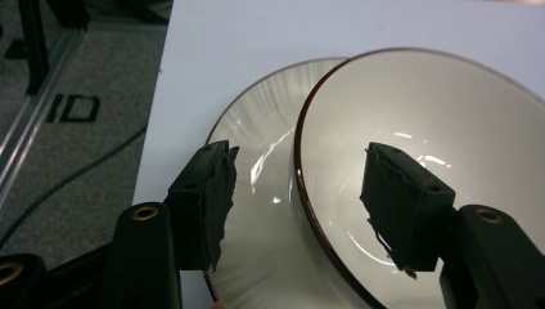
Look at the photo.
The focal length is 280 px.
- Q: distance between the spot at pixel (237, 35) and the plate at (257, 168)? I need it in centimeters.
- They're about 12.4cm apart.
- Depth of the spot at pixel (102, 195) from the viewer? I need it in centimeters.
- About 77.1cm from the camera.
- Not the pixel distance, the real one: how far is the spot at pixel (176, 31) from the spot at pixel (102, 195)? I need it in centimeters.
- Around 71.2cm.
